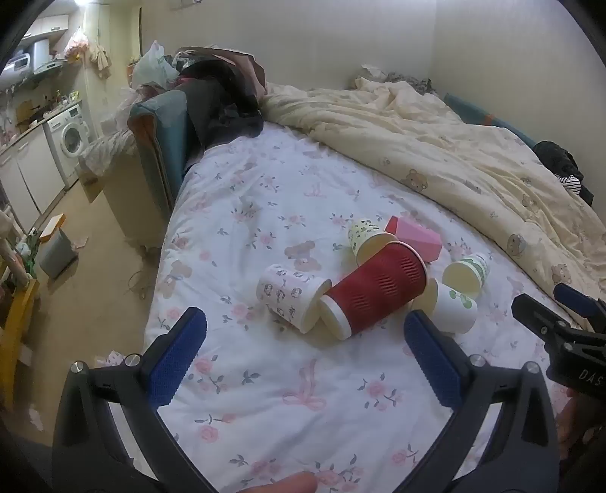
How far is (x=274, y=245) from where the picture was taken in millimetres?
371

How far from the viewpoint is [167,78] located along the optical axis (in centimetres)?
70.9

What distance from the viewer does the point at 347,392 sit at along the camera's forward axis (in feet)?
0.722

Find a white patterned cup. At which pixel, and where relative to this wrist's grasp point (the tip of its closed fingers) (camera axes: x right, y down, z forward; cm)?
(293, 298), offset (-1.1, 2.3, 11.3)

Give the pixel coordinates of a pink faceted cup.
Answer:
(418,241)

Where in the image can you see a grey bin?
(57, 251)

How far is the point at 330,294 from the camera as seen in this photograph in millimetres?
255

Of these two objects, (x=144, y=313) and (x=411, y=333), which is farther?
(x=144, y=313)

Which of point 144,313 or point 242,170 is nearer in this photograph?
point 242,170

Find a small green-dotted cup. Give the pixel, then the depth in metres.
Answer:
(365, 236), 0.319 metres

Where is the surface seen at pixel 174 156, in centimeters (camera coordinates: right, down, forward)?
(-28.1, -18.8, 42.2)

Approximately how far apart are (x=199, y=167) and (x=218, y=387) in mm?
462

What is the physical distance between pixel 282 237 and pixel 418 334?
1.027 feet

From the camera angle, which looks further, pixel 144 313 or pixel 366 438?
pixel 144 313

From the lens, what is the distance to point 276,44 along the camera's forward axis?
104.1 centimetres

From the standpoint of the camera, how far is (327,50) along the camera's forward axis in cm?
110.8

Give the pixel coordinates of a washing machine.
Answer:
[70, 132]

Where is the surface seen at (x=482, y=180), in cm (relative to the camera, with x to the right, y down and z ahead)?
(48.9, -17.3, 48.6)

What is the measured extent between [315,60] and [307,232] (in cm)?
136.4

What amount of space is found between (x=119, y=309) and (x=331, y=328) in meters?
0.948

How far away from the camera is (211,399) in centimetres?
19.9

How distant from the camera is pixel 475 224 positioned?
0.417 metres

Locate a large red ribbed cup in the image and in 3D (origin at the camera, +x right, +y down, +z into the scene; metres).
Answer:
(374, 290), at (0.078, 0.052, 0.248)
